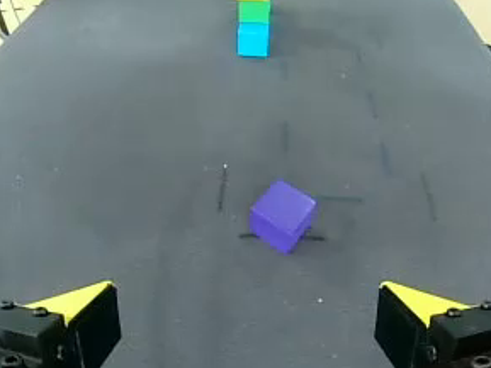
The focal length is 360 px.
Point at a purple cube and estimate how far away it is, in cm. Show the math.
Location: (282, 216)
Edge pixels: (260, 198), (305, 232)
Span in pixels = √((305 - 260)² + (232 - 198)²) = 56 px
Real span ≈ 3.4 cm
Distance = focal length × real span / span in pixels = 360 × 3.4 / 56 = 21.9 cm
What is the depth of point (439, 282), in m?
0.216
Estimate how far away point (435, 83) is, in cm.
34.9
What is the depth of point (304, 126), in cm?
30.0
